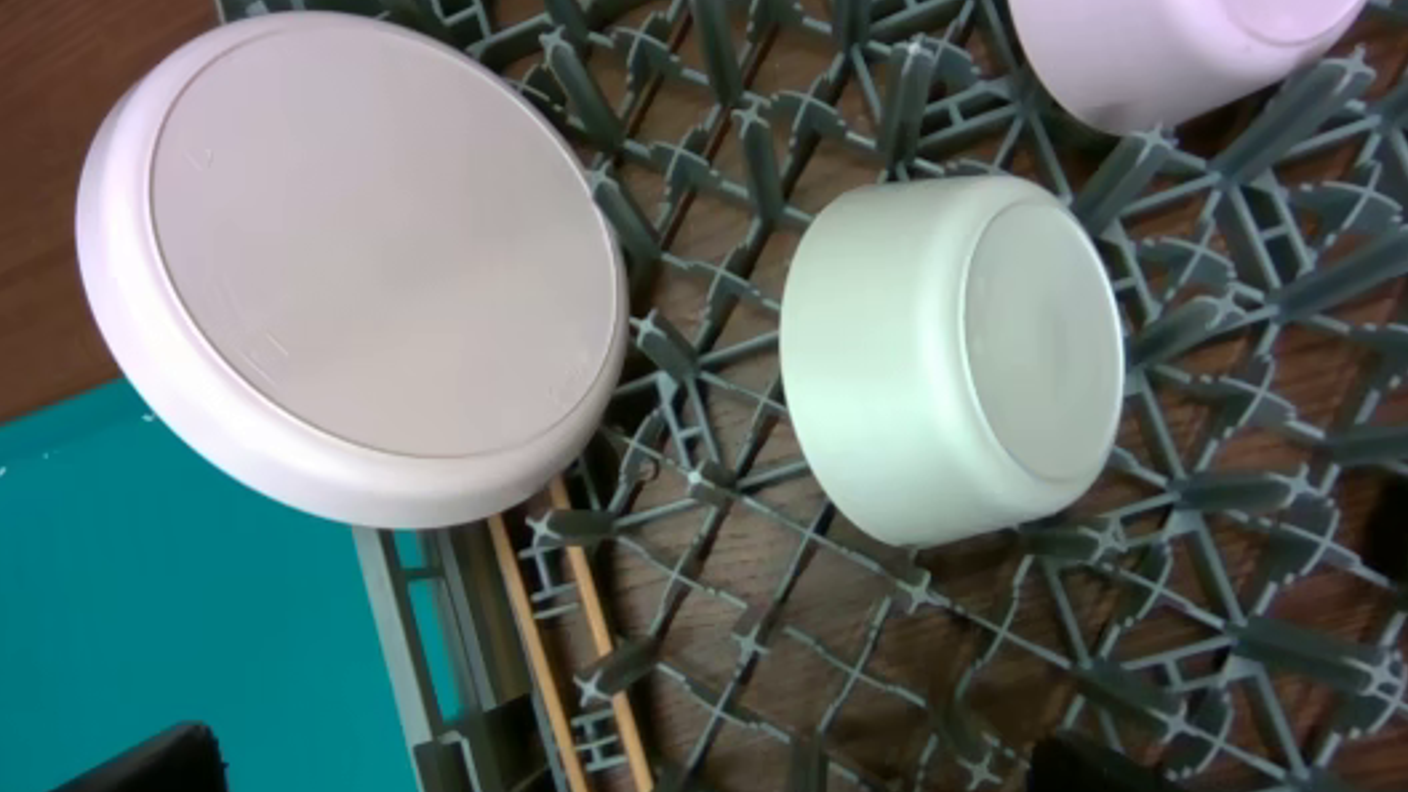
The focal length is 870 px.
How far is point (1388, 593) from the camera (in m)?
0.294
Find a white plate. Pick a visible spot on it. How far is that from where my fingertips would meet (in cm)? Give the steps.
Where the fingertips would meet: pixel (620, 773), depth ≈ 9.5 cm
White plate: pixel (364, 273), depth ≈ 26.5 cm
Forward = object depth − fingertip depth = 26.5 − 9.5 = 17.0 cm
Right of the fingertips ≈ -7.9 cm
Down from the fingertips ≈ -9.1 cm
Total distance = √(forward² + right² + down²) = √(17.0² + (-7.9)² + (-9.1)²) = 20.8 cm
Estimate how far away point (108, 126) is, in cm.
24.9
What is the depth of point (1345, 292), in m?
0.266
